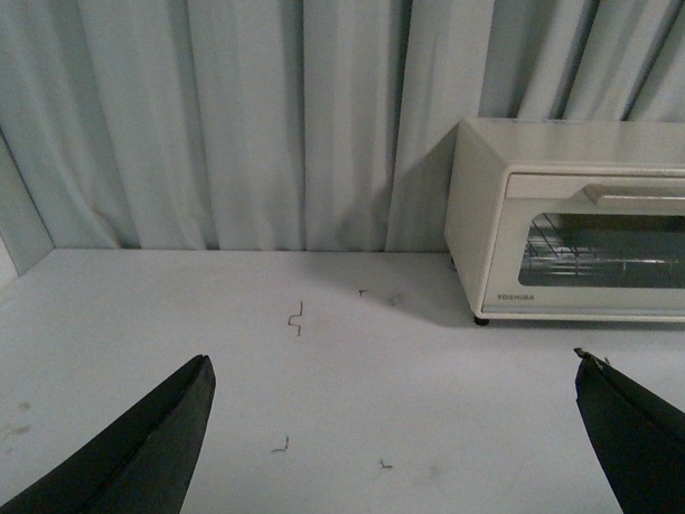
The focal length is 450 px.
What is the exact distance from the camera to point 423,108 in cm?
55.2

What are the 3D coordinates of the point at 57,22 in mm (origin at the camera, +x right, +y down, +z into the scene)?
(-322, -264, 507)

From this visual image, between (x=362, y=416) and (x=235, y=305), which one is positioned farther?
(x=235, y=305)

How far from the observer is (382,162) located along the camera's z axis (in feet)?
1.948

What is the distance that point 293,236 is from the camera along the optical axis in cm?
65.5

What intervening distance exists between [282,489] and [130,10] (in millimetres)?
511

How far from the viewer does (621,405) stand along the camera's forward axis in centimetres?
8.3

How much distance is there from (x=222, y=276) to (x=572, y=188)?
430mm

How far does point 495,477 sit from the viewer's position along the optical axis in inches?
13.93

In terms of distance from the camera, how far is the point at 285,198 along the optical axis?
621 millimetres

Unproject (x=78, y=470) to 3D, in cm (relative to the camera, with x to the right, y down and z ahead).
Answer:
(-3.9, 3.2, 6.6)

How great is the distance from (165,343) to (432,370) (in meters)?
0.292

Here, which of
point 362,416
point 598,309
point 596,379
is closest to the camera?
point 596,379

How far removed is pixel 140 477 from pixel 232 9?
531 millimetres

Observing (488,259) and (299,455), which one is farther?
(488,259)

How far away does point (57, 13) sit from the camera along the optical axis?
1.648ft

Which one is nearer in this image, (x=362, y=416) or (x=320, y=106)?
(x=362, y=416)

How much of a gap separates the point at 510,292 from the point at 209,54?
0.433m

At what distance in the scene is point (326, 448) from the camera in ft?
1.233

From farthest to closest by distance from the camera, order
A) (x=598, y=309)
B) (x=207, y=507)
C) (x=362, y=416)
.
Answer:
(x=598, y=309)
(x=362, y=416)
(x=207, y=507)

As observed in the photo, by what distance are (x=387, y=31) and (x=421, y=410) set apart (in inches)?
16.31

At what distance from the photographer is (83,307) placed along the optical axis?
1.765 feet

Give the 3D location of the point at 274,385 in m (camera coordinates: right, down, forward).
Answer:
(-0.067, 0.127, 0.438)
